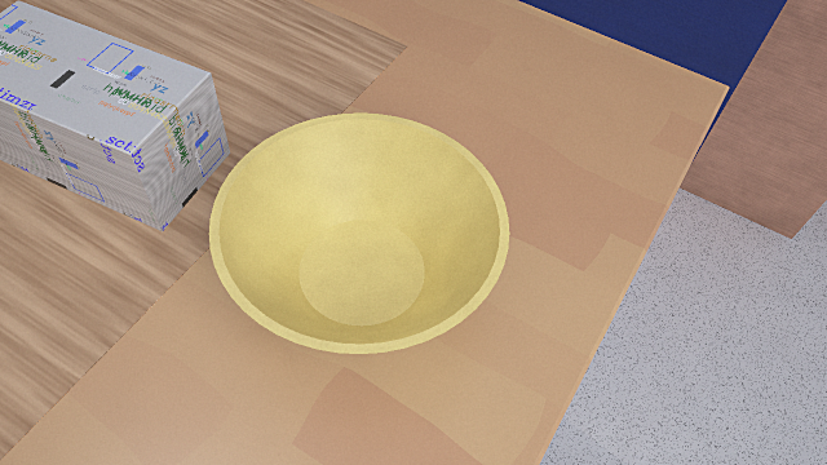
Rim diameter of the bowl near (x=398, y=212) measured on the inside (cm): 11.6
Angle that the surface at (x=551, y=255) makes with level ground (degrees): 0
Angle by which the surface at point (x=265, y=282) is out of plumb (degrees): 37
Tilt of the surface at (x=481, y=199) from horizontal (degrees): 60
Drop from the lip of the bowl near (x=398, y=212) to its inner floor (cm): 4.0
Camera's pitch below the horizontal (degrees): 54
